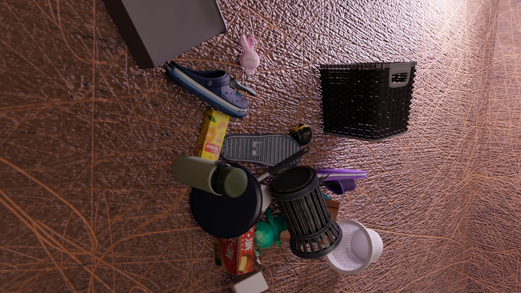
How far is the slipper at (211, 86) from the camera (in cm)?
94.9
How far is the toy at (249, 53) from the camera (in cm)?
105.9
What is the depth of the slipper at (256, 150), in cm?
110.4
